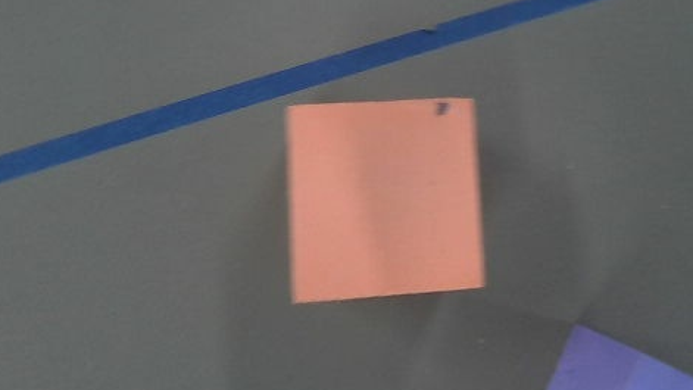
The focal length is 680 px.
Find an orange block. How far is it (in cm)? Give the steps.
Pixel: (386, 215)
Endpoints: (379, 101), (388, 294)
Span in the image = sqrt((388 - 379)^2 + (294 - 101)^2) = 193 px
Actual span ≈ 6.1 cm
Depth = focal length * actual span / span in the image = 680 * 6.1 / 193 = 21.5 cm
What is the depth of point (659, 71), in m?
0.300
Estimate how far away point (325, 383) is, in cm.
26.8
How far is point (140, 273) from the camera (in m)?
0.262
